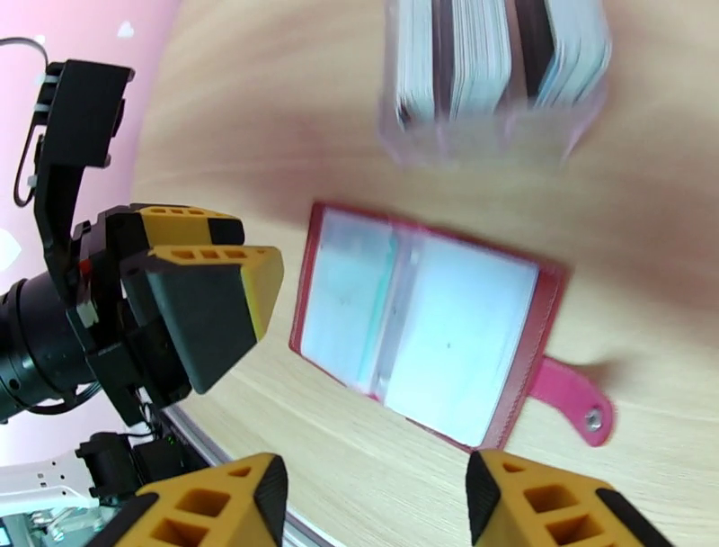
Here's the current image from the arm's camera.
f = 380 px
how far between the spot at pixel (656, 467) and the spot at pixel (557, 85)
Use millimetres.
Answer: 173 mm
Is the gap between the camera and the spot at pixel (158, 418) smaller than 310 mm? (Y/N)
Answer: N
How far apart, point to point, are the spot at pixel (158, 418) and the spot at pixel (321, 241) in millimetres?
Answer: 392 mm
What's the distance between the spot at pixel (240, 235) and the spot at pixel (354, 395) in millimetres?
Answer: 119 mm
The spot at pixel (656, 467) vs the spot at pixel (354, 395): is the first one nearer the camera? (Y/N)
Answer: Y
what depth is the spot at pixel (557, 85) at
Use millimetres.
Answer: 96 mm
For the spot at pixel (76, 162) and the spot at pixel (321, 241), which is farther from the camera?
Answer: the spot at pixel (321, 241)
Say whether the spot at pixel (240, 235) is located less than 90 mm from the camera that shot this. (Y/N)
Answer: N
